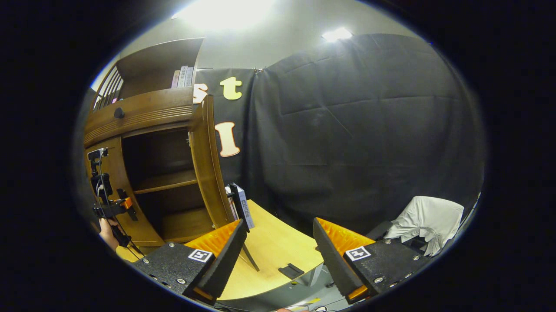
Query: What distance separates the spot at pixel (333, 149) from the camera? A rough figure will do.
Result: Approx. 703 mm.
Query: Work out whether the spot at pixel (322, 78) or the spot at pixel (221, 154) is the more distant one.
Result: The spot at pixel (221, 154).
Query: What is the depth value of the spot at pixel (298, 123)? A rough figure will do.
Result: Approx. 834 mm.
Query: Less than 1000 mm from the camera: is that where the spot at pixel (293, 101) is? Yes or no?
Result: Yes.
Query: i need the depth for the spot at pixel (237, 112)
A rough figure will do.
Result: Approx. 994 mm.
